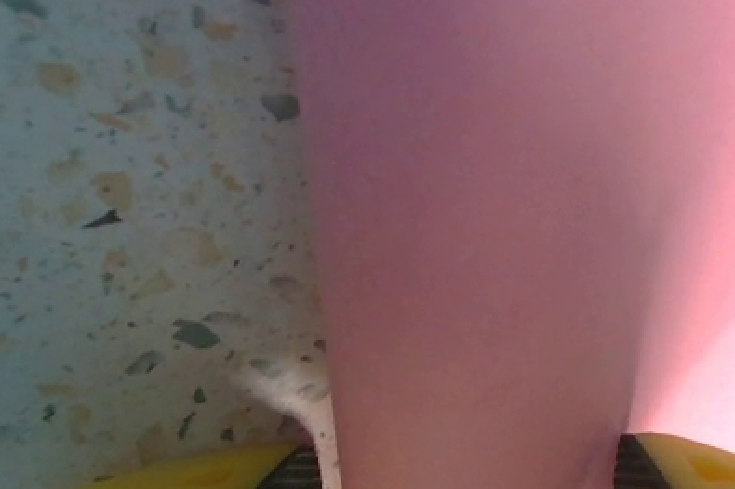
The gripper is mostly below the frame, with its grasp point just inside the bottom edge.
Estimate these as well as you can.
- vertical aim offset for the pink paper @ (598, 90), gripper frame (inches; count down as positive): -1.9
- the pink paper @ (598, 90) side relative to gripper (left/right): right
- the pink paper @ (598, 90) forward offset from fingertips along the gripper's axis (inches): 0.4
